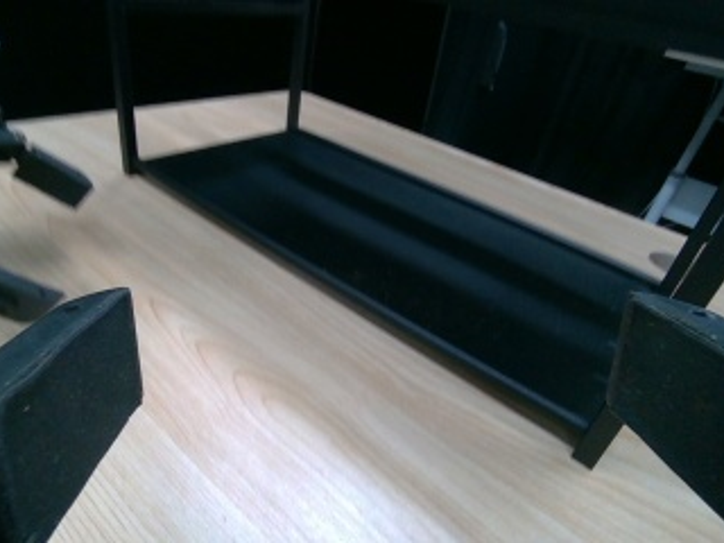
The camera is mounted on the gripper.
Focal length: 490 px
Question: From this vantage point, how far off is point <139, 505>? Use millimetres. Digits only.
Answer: 185

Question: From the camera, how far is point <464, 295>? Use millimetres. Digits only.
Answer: 332

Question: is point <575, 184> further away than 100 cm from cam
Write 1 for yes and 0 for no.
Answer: 1

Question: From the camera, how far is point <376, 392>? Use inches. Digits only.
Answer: 10.5

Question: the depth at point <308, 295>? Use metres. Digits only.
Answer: 0.327

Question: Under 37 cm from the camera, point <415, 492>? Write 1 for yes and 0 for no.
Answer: 1

